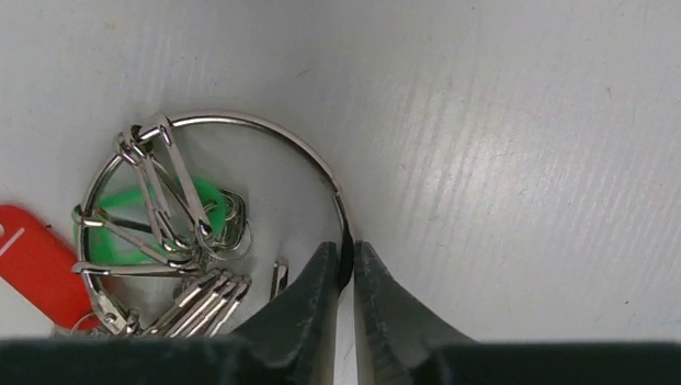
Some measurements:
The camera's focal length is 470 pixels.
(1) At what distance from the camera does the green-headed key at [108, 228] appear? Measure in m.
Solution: 0.145 metres or so.
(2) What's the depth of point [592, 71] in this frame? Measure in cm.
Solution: It's roughly 13.9 centimetres from the lens.
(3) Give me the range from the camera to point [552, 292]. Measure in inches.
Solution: About 6.2 inches.
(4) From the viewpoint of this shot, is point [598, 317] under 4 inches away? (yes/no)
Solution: no
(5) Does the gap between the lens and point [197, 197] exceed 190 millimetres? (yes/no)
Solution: no
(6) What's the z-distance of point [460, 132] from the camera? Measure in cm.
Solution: It's roughly 14.3 centimetres from the lens.
